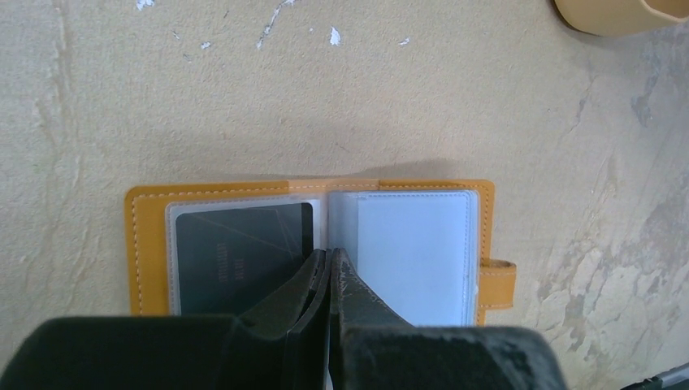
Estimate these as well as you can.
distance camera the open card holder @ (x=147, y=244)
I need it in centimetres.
12.1
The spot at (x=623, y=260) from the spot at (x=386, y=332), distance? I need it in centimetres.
34.6
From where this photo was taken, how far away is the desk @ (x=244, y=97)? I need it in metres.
0.135
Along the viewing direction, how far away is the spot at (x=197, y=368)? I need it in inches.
1.2
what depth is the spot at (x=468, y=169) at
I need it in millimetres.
195
